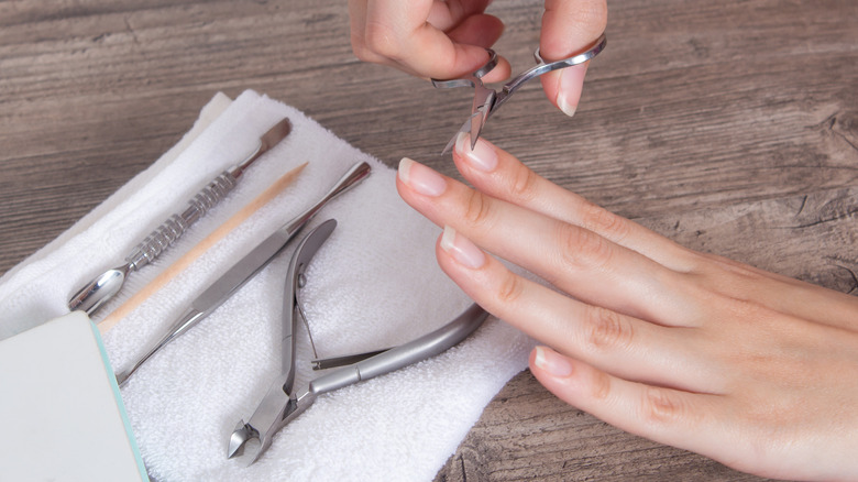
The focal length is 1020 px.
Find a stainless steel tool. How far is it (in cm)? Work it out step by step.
Pixel: (359, 371)
Edges: (229, 439), (475, 305)
Span in the image = √((475 - 229)² + (439 - 305)²) = 280 px
Real span ≈ 9.5 cm
Depth = focal length · real span / span in the image = 1020 · 9.5 / 280 = 34.6 cm
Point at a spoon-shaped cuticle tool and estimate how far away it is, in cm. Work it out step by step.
Pixel: (172, 227)
Edges: (73, 310), (290, 123)
Span in the image = √((290 - 73)² + (310 - 123)²) = 286 px
Real span ≈ 10.9 cm
Depth = focal length · real span / span in the image = 1020 · 10.9 / 286 = 38.9 cm
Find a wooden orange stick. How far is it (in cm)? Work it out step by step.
Pixel: (199, 249)
Edges: (100, 330), (305, 163)
Span in the image = √((305 - 100)² + (330 - 163)²) = 264 px
Real span ≈ 9.9 cm
Depth = focal length · real span / span in the image = 1020 · 9.9 / 264 = 38.2 cm
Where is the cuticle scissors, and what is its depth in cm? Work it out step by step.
Pixel: (507, 90)
Edges: (441, 152), (606, 37)
Span in the image = √((606 - 441)² + (152 - 37)²) = 201 px
Real span ≈ 6.8 cm
Depth = focal length · real span / span in the image = 1020 · 6.8 / 201 = 34.5 cm
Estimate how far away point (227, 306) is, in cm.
37.2
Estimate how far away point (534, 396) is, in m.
0.367
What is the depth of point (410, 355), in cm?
35.0
